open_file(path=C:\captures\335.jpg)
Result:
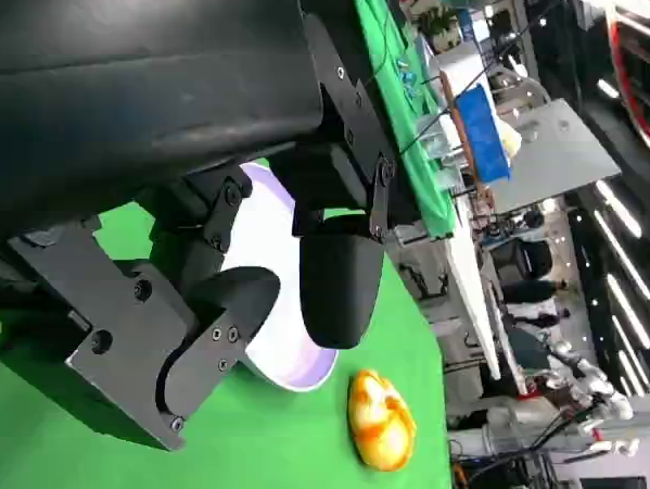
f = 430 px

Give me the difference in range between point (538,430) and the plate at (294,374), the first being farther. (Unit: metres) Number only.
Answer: 1.78
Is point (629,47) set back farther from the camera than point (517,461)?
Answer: Yes.
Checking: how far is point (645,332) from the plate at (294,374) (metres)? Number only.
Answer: 5.09
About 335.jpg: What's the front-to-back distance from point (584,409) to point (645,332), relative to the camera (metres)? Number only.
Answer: 2.14
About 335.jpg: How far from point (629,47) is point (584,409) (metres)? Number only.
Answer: 4.67
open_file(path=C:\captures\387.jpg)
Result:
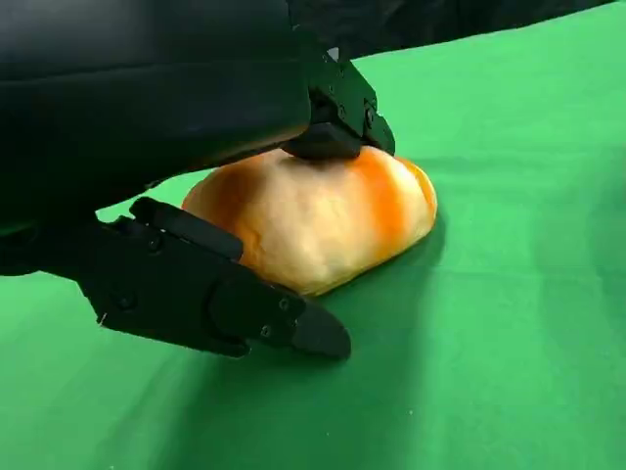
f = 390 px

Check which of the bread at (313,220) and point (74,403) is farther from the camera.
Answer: point (74,403)
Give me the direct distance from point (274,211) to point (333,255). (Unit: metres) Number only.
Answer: 0.03
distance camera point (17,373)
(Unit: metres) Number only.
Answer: 0.20
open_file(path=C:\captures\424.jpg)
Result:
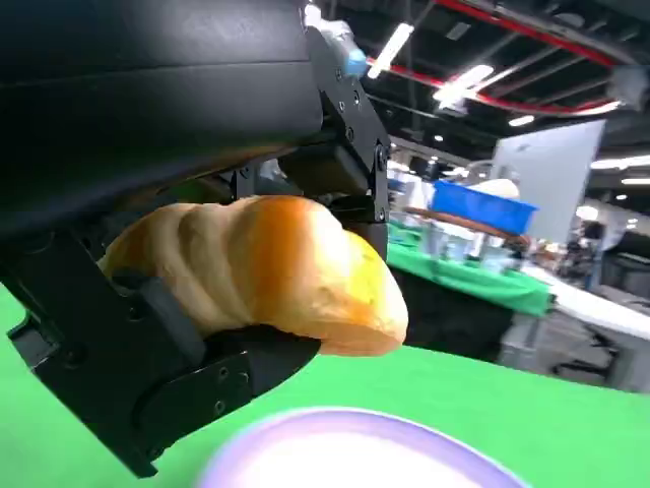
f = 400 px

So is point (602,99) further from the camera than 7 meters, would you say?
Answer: No.
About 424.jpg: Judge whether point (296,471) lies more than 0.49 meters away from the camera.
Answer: No.
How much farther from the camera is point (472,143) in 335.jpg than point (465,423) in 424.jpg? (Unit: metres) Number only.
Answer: 0.69
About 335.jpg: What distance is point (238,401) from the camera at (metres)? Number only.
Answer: 0.29
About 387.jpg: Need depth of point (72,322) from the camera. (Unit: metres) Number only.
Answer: 0.22
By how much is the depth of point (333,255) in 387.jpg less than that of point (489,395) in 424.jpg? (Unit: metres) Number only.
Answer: 0.28
